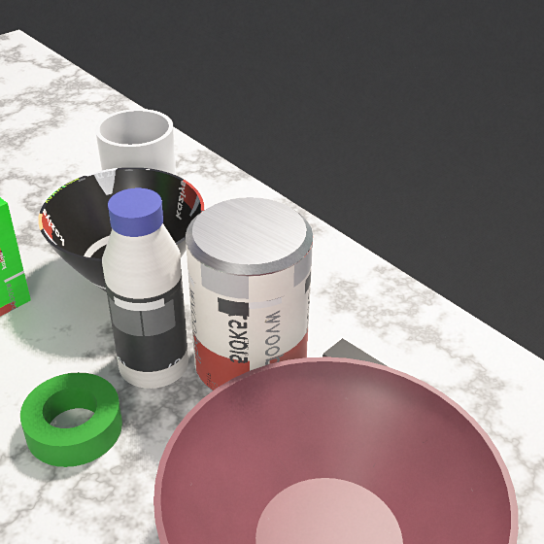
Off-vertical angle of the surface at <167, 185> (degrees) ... 21 deg
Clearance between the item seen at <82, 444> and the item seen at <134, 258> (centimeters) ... 1.8 centimeters
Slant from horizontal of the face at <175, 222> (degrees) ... 60 deg
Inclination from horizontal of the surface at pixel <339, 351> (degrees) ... 0 deg
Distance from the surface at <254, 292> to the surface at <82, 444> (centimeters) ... 13.2 centimeters
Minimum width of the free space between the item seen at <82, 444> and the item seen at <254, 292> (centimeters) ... 5.4 centimeters
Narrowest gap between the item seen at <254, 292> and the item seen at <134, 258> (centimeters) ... 0.4 centimeters
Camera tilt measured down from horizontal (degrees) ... 39 deg
